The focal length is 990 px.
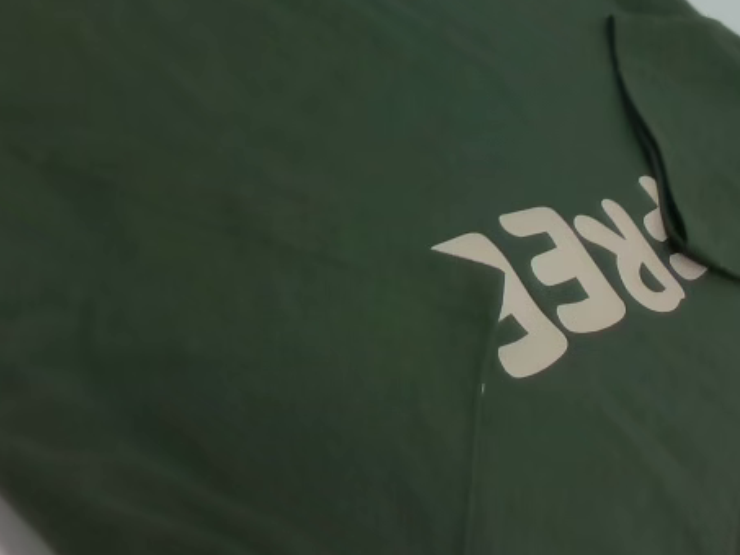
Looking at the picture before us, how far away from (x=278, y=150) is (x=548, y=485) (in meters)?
0.140

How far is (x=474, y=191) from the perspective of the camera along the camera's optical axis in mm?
370

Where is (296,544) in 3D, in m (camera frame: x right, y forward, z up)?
(-0.017, 0.238, -0.063)

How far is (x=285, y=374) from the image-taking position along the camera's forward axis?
0.271 meters

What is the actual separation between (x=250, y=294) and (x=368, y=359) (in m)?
0.039

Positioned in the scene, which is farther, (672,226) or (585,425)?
(672,226)

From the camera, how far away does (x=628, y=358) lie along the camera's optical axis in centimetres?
34.5

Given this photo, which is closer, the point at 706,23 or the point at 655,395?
the point at 655,395

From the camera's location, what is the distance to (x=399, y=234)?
0.334 m

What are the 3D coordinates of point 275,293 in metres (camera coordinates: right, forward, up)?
(-0.028, 0.291, -0.005)

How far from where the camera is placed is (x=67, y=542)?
21.9cm

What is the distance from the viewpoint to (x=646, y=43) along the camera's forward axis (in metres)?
0.517

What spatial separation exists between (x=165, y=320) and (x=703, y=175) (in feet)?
0.931

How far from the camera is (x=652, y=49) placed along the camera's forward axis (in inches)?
20.28

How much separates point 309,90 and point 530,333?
0.122m

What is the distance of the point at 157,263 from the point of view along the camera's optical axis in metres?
0.279

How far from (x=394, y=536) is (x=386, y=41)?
23.0cm

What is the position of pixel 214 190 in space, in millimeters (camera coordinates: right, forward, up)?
(-49, 310, 27)

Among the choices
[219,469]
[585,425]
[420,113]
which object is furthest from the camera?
[420,113]

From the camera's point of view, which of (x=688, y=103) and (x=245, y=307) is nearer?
(x=245, y=307)

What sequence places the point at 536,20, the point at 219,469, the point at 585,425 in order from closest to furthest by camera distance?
the point at 219,469 → the point at 585,425 → the point at 536,20

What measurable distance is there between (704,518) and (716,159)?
0.705 ft

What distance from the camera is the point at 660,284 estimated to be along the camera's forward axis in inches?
15.10
